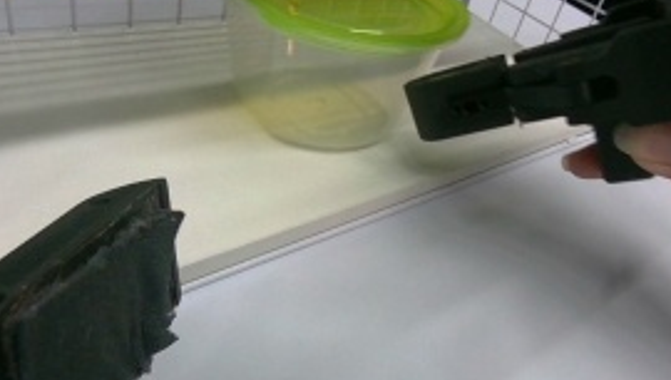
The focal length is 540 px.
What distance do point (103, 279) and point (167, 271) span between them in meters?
0.016

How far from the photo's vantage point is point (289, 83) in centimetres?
21.6

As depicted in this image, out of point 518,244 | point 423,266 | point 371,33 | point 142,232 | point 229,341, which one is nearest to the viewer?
point 142,232

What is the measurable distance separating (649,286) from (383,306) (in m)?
0.132

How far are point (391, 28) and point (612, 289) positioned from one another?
151mm

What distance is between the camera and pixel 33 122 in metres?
0.212

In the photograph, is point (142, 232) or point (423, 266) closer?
point (142, 232)

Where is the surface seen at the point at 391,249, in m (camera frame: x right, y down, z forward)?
(0.023, 0.024, 0.221)

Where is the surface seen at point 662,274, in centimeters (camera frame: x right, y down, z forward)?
(15.6, 4.1, 24.3)

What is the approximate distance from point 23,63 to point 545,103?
0.212 metres

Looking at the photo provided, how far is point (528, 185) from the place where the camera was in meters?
0.277

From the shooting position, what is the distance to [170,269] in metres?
0.088

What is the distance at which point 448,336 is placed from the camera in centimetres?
19.3

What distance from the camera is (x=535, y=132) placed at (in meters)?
0.296

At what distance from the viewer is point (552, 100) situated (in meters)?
0.167

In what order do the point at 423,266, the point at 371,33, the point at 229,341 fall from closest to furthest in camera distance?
the point at 229,341
the point at 371,33
the point at 423,266

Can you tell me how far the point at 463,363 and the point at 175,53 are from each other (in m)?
0.197

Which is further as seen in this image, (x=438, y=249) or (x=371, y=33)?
(x=438, y=249)

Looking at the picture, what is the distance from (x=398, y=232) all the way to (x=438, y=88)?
0.214 ft

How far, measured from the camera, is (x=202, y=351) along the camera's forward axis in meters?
0.171

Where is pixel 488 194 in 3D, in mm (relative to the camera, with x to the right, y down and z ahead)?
(76, 3, 263)

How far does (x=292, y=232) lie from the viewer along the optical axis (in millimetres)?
202

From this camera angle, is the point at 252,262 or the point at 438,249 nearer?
the point at 252,262
